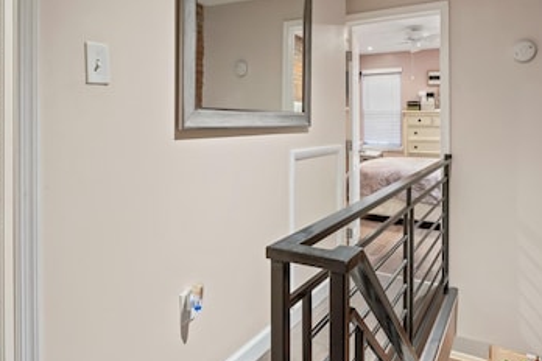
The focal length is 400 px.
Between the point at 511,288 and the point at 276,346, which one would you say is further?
the point at 511,288

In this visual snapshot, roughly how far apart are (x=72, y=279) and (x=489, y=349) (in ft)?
15.1

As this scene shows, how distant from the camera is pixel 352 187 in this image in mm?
3366

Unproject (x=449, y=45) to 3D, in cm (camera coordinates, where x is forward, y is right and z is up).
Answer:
(279, 127, 97)

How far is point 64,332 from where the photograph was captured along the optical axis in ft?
4.15

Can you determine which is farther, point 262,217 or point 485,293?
point 485,293

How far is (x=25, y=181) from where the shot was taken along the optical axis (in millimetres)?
1099

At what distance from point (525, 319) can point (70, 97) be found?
9.89ft

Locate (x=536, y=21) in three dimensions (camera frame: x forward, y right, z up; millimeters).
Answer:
(2522, 1712, 1039)

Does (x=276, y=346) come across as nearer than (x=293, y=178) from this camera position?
Yes

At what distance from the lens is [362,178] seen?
4.82 m

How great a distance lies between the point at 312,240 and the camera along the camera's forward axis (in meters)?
0.96

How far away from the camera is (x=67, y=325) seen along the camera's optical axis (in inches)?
50.0

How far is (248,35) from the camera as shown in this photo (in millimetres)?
1988

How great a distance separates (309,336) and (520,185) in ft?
7.90

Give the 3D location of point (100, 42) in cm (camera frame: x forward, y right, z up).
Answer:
(124, -55, 45)

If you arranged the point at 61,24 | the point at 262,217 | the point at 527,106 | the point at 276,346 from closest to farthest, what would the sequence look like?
the point at 276,346 → the point at 61,24 → the point at 262,217 → the point at 527,106

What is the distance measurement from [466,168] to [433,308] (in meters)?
0.97

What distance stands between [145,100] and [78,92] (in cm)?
26

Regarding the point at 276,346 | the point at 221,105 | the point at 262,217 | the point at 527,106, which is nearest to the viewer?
the point at 276,346

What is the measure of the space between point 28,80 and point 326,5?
219 cm

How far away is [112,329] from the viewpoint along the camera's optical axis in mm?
1420

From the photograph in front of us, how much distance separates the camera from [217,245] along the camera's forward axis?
1.87 m
